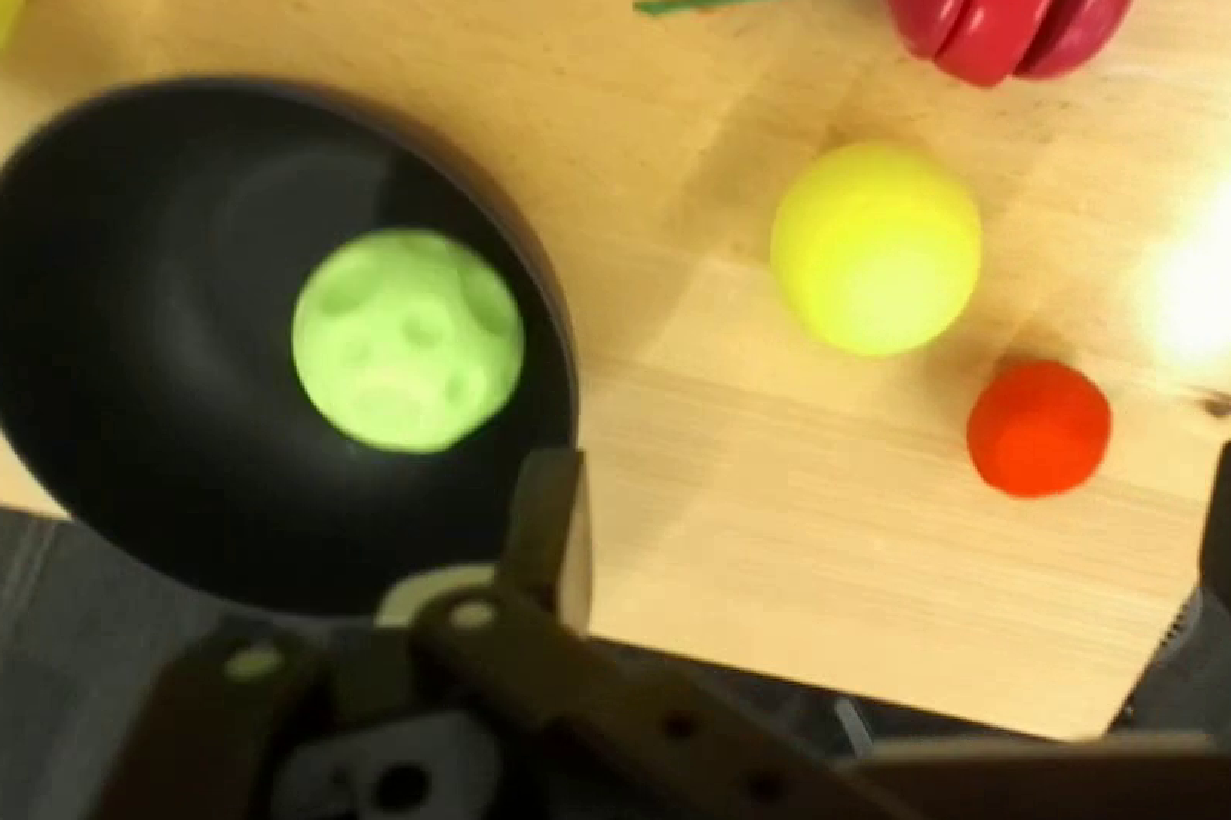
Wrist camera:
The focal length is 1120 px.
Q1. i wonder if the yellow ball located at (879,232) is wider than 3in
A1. no

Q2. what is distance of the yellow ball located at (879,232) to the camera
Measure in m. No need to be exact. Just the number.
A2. 0.29

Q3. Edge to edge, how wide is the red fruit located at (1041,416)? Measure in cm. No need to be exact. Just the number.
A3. 4

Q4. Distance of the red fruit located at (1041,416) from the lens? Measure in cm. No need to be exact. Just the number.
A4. 34

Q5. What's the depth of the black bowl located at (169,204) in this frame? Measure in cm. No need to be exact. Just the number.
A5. 34

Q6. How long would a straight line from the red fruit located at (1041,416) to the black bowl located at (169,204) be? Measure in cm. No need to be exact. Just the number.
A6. 27

